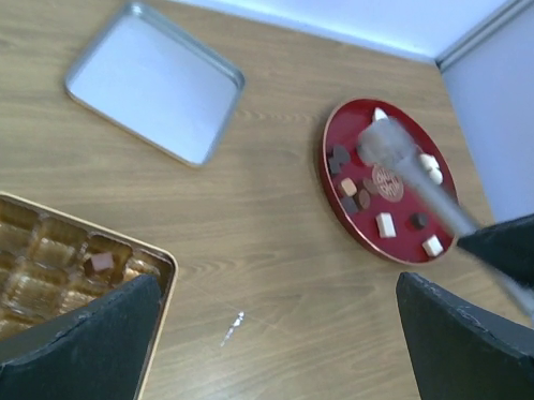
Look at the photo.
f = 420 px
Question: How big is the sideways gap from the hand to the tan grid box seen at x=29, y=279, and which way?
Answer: Left: 228 millimetres

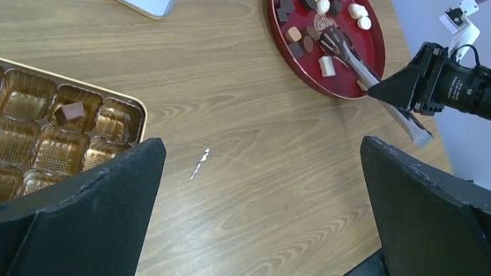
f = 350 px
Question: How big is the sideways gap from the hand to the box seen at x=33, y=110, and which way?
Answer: Left: 228 millimetres

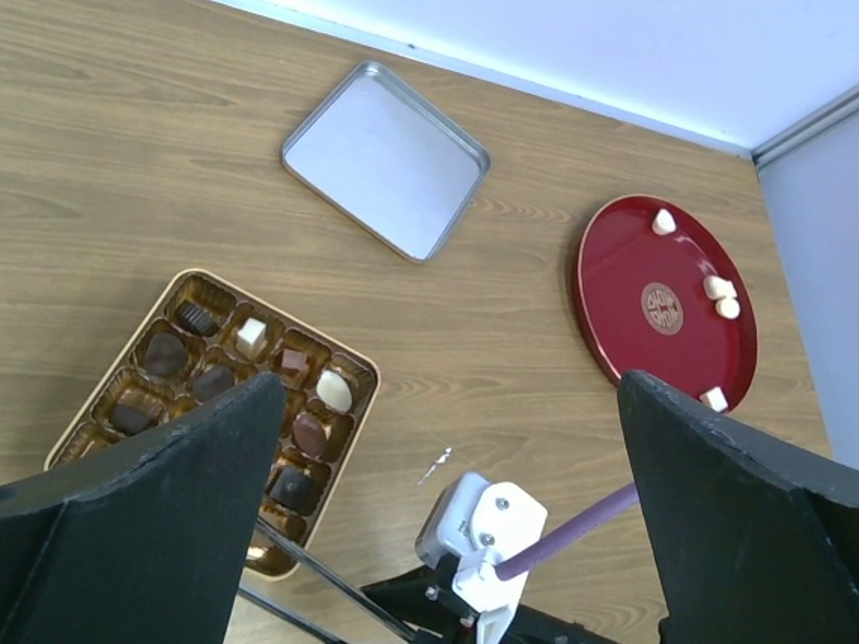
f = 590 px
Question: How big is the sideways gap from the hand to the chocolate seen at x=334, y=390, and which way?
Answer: Left: 99 millimetres

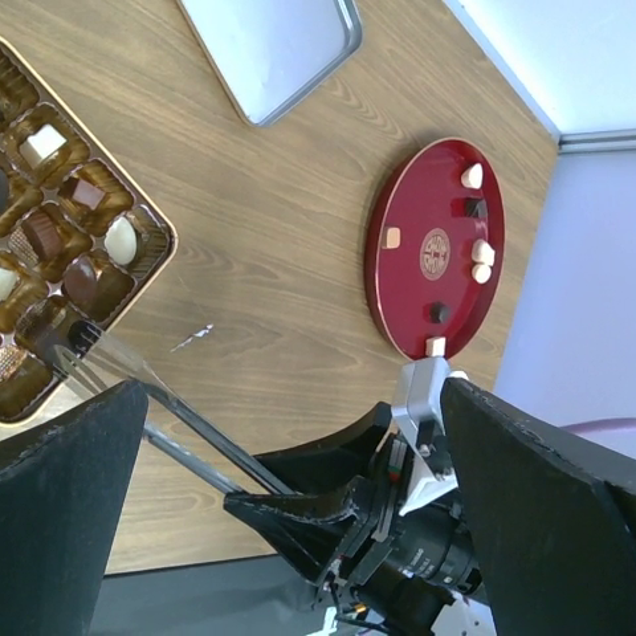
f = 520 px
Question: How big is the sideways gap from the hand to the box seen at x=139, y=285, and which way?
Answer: Left: 113 millimetres

